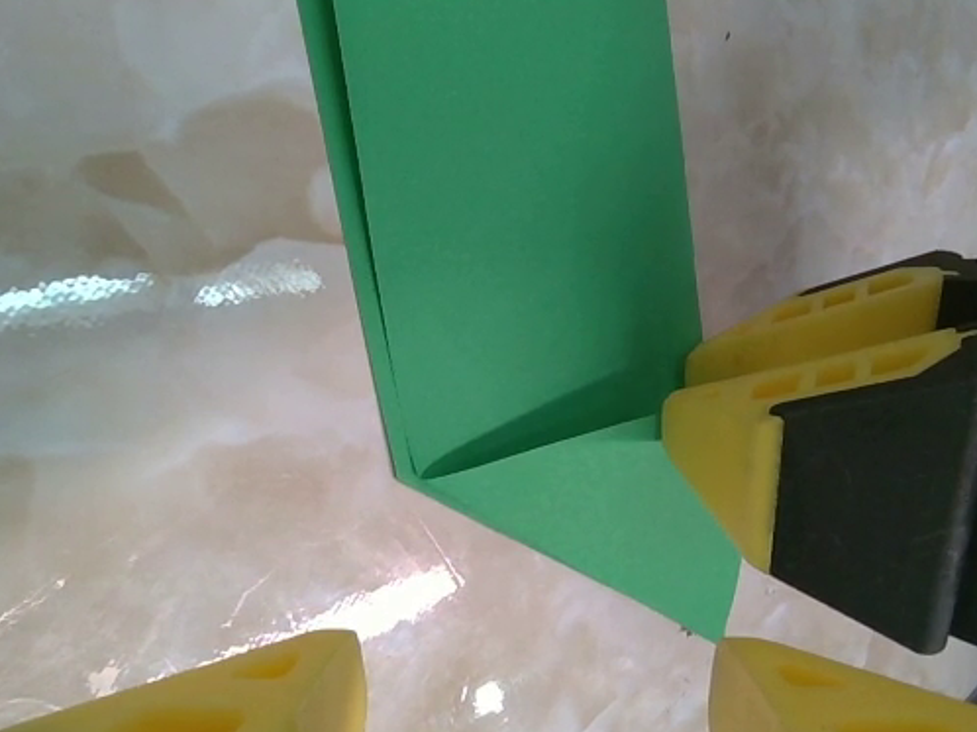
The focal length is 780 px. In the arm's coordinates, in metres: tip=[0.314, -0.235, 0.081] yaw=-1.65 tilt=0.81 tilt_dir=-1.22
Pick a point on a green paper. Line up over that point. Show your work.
Green paper: at (491, 57)
Where the gripper would land: (284, 534)
Gap right in the image: about 0.046 m
Gap up in the image: about 0.092 m
Image right, in the arm's axes = (cos(yaw), sin(yaw)) = (cos(-1.65), sin(-1.65)) = (-0.079, -0.997)
Image up, in the arm's axes = (-sin(yaw), cos(yaw)) = (0.997, -0.079)
Move = gap right * image right + gap up * image up = 0.046 * (-0.079, -0.997) + 0.092 * (0.997, -0.079) = (0.088, -0.053) m
New position = tip + move = (0.314, -0.235) + (0.088, -0.053) = (0.402, -0.288) m
Length of the move = sqrt(0.088^2 + (-0.053)^2) = 0.103 m
Lined up to begin with (within 0.02 m)? 0.103 >= 0.02, so no
